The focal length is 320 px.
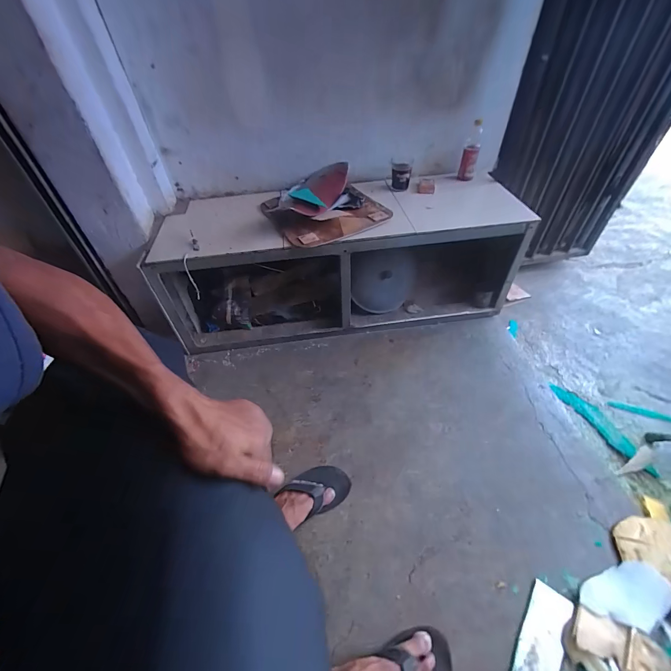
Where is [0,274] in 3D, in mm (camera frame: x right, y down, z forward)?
(-301, -54, 290)

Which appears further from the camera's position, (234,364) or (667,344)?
(667,344)

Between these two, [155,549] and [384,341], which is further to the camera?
[384,341]

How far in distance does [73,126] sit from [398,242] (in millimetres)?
850

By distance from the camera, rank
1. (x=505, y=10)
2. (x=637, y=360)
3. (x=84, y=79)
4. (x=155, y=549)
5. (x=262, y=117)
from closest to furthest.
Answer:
(x=155, y=549) → (x=84, y=79) → (x=262, y=117) → (x=505, y=10) → (x=637, y=360)

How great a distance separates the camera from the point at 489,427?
3.122ft

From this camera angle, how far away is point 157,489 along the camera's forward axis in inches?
13.75

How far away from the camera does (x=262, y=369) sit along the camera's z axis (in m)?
1.139

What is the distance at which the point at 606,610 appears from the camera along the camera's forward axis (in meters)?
0.649

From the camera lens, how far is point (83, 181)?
82.0 centimetres

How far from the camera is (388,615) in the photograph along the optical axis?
0.667 m

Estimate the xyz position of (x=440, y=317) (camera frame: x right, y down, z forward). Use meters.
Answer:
(0.406, -0.069, 1.245)

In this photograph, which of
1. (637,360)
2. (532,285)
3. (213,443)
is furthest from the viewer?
(532,285)

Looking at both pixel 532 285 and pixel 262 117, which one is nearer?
pixel 262 117

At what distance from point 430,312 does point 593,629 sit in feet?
2.987

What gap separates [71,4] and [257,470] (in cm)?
105.3

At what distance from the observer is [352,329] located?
1.212m

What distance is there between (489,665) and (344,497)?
40.1 centimetres

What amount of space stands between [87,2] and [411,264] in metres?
1.064

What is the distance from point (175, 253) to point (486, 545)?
42.84 inches

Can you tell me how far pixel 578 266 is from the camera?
1.723 meters

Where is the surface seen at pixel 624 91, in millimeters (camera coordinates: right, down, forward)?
(1154, -975, 1293)

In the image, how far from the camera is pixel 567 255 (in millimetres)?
1681
